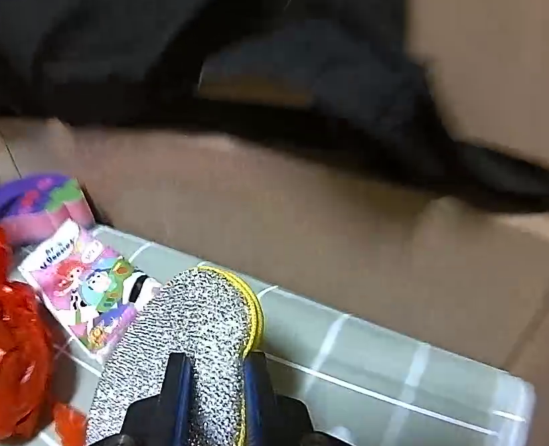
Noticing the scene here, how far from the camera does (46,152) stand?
29.9 cm

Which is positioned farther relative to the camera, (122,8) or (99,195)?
(99,195)

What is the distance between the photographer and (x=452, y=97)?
14.0cm

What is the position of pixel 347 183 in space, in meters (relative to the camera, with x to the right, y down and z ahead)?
(0.034, -0.018, 0.187)

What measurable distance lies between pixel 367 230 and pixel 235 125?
8.4 centimetres

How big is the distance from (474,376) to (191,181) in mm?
190

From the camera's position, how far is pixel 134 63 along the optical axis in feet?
0.601

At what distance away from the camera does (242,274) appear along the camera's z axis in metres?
0.260

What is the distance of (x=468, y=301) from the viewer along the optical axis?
0.615ft

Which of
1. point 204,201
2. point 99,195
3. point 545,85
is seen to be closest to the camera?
point 545,85

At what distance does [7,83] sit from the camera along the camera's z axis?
0.229 metres

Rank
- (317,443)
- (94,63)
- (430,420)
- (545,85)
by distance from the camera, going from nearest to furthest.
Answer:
1. (317,443)
2. (545,85)
3. (430,420)
4. (94,63)

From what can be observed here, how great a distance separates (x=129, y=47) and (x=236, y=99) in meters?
0.059

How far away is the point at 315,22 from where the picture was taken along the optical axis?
0.137 metres

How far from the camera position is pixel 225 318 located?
0.132 meters

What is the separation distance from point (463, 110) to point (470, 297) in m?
0.094

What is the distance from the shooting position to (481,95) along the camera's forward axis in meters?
0.134

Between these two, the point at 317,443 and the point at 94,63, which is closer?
the point at 317,443

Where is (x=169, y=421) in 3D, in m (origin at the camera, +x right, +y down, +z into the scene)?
(-0.022, 0.042, 0.078)

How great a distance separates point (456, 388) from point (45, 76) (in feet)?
0.947

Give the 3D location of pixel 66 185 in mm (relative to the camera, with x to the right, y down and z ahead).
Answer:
(-159, -31, 289)

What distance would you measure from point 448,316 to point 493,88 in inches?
4.68

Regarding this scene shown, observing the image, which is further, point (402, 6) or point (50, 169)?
point (50, 169)
